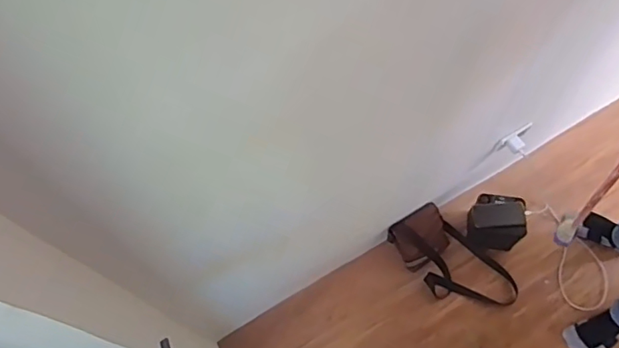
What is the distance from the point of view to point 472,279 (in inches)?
69.99

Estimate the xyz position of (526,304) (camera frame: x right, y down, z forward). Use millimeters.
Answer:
(732, 440, 1752)

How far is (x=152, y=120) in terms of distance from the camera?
2.648 ft

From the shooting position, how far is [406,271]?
69.99 inches

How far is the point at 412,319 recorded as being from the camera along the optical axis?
176.1 cm

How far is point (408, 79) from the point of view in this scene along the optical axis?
927mm

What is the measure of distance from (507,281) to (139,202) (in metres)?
1.358

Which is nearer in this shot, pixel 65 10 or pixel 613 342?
pixel 65 10

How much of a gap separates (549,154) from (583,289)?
1.830ft

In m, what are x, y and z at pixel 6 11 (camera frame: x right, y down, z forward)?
(-0.334, -0.179, 0.567)

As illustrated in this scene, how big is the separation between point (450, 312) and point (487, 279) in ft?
0.563

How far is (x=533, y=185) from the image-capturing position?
1.991 m

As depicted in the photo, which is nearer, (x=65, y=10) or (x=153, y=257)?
(x=65, y=10)

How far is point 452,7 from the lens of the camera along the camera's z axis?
841mm

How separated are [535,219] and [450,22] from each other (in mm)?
1217

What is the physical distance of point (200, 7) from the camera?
0.763 metres

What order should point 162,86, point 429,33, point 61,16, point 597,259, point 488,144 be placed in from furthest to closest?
point 597,259, point 488,144, point 429,33, point 162,86, point 61,16

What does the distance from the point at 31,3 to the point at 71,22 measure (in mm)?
62

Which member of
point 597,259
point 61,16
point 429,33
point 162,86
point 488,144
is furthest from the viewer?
point 597,259

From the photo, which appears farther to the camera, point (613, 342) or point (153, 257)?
point (613, 342)

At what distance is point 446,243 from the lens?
182.8cm

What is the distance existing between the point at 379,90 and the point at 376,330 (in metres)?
1.087

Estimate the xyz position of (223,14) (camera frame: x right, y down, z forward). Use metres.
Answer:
(-0.131, -0.243, 0.784)
